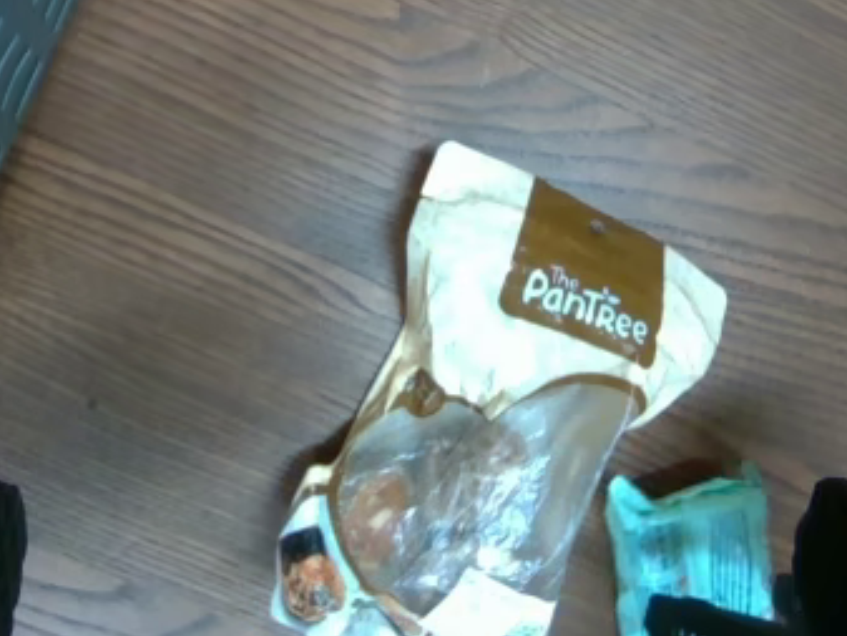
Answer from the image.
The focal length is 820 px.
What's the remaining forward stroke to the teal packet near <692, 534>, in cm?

Approx. 18.9 cm.

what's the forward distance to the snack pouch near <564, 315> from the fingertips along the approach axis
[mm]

Approx. 211 mm.

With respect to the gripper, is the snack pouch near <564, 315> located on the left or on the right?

Right.

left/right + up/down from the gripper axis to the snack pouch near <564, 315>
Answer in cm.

6.6 cm right / 10.6 cm down.

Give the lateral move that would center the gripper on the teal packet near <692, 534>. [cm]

12.7 cm right.

